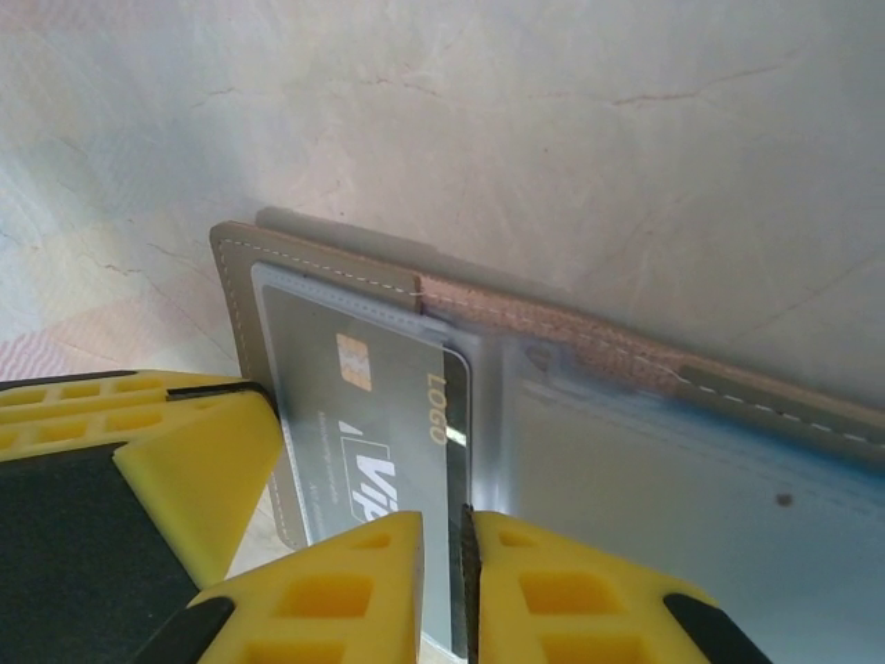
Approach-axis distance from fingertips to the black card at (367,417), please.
Close to 2.4 cm.
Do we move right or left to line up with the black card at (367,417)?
Left, that's it.
